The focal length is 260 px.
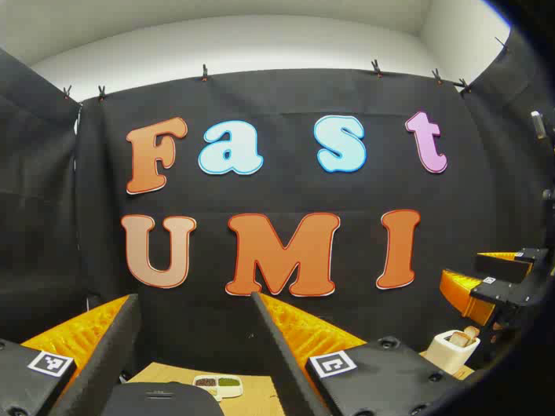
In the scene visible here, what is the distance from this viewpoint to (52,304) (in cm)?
60.8

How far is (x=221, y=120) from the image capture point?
2.983 ft

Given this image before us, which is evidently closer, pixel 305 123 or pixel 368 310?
pixel 368 310

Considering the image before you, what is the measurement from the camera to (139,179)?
0.897 meters

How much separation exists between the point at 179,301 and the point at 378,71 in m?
1.319

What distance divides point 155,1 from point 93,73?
919 millimetres

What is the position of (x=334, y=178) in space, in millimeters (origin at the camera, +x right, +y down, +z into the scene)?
(189, -103, 808)

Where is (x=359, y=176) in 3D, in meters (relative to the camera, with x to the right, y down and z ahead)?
(0.276, -0.110, 0.798)

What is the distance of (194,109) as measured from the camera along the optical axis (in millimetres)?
939

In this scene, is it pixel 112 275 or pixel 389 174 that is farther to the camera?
pixel 112 275

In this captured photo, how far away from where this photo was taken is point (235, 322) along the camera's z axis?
788 mm

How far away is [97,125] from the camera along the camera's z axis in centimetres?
97.4

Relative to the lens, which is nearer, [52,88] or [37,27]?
[52,88]

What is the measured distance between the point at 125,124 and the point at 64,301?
0.988 metres

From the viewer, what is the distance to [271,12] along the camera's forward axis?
158.0 centimetres

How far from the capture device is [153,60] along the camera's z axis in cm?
140.0

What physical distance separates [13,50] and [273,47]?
264.3cm
